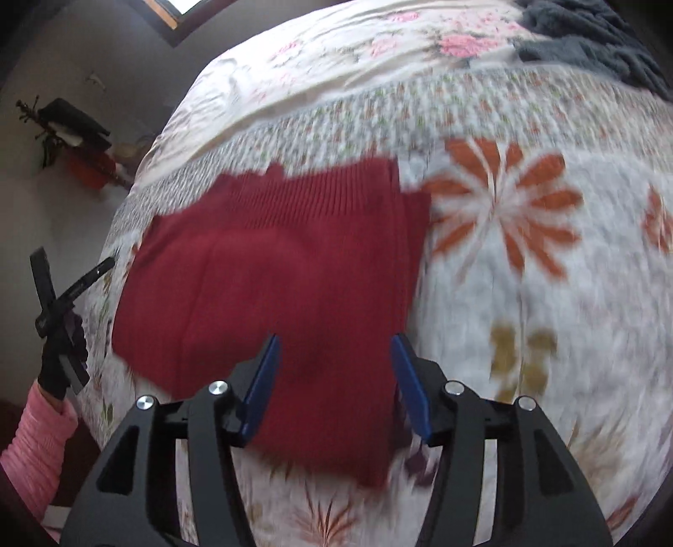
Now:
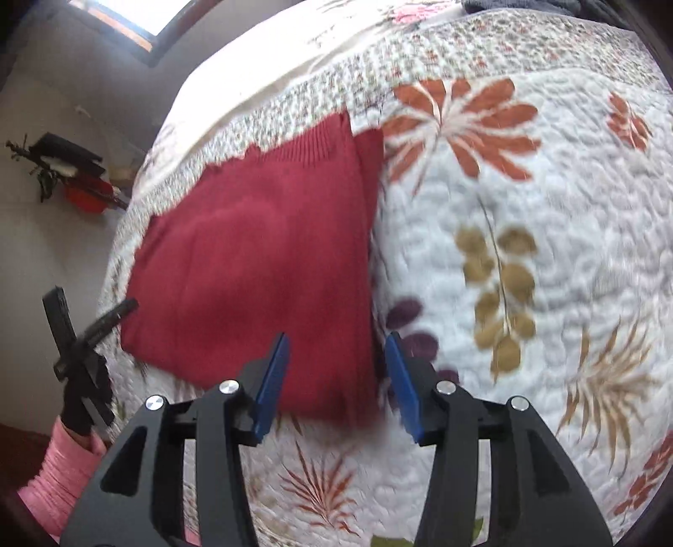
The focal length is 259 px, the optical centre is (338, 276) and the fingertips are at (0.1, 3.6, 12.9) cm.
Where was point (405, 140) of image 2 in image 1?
[454, 209]
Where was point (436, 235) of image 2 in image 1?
[473, 325]
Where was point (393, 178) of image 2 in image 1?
[437, 250]
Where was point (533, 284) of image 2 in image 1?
[547, 379]
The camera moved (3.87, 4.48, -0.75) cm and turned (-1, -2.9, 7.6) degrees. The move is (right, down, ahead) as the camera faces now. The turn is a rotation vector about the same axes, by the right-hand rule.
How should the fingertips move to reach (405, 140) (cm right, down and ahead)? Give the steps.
Match in image 1: (454, 209)
Lens distortion: large, but it has little effect on this depth
Without the rotation = (454, 209) rotated by (1, 2.9, -7.6) degrees = (460, 186)
Parallax in x = 460 − 405 = 55 px
Pixels from centre = 460 − 338 = 122 px
Depth = (focal length × move right − pixels from centre × move ahead) / parallax = (259 × 3.87 − 122 × (-0.75)) / 55 = (1002.33 − (-91.5)) / 55 = 1093.83 / 55 = 19.9 cm
Right of the camera ≈ 5.8 cm
Down from the camera ≈ -11.9 cm
Offset = (right, down, depth) − fingertips = (5.8, -11.9, 19.9) − (0.1, 3.6, 12.9) = (5.7, -15.5, 7.0) cm
Would closing now pinch that exact spot? no
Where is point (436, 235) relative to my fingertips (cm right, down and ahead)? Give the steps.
Match in image 1: (473, 325)
Lens distortion: too large to triangulate
Depth by eye ≈ 15.9 cm
Right of the camera ≈ 6.4 cm
Down from the camera ≈ -2.6 cm
Offset = (right, down, depth) − fingertips = (6.4, -2.6, 15.9) − (0.1, 3.6, 12.9) = (6.3, -6.2, 3.0) cm
Would closing now pinch that exact spot? no
